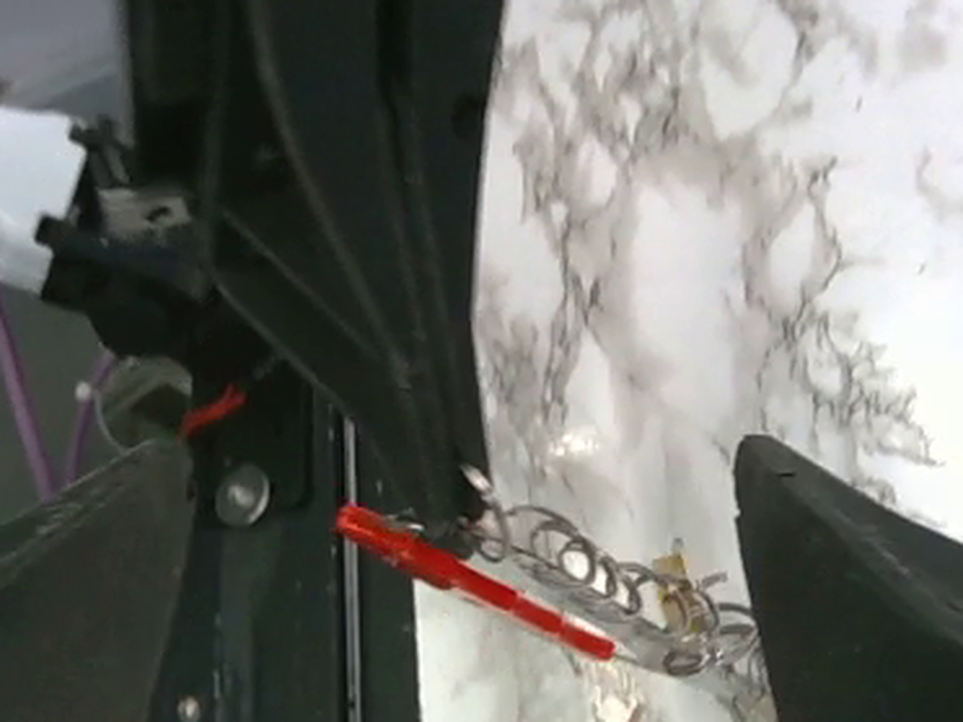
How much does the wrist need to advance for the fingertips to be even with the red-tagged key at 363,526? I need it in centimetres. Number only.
3.3
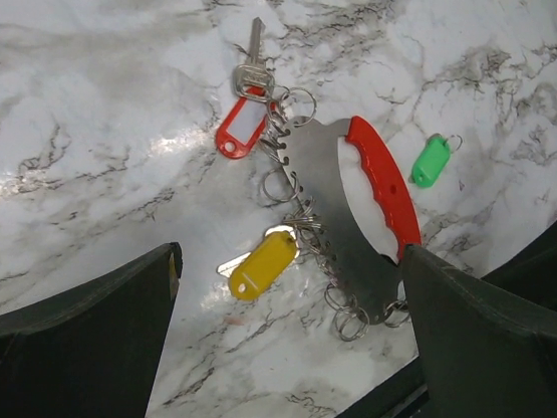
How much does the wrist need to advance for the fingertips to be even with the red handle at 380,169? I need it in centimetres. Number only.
11.8
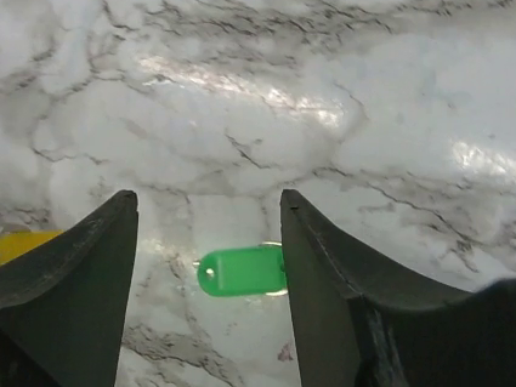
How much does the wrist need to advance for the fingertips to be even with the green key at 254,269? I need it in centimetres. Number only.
1.8
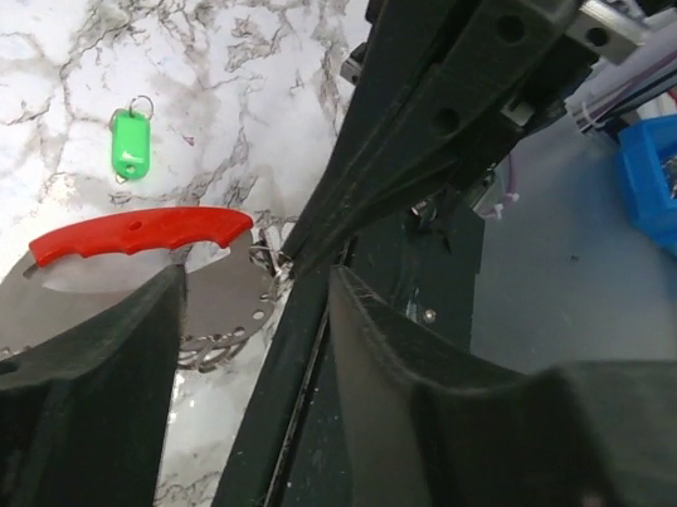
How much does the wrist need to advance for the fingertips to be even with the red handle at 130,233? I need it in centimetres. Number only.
6.3
